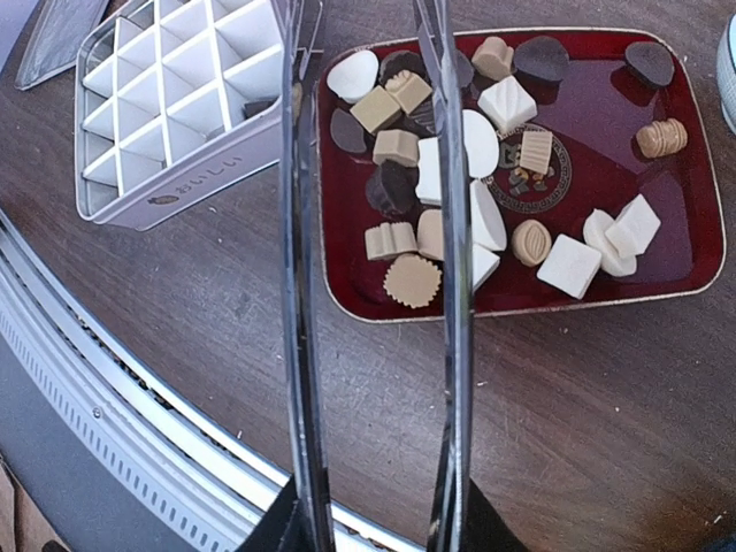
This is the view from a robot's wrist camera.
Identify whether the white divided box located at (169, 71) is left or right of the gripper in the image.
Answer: left
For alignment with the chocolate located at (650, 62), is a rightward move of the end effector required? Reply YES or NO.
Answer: YES
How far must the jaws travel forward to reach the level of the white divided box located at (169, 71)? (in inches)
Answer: ~7.7 in
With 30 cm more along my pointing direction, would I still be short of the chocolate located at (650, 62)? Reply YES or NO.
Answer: NO
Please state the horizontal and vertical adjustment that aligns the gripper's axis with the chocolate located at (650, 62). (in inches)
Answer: 6.6 in right and 5.4 in up
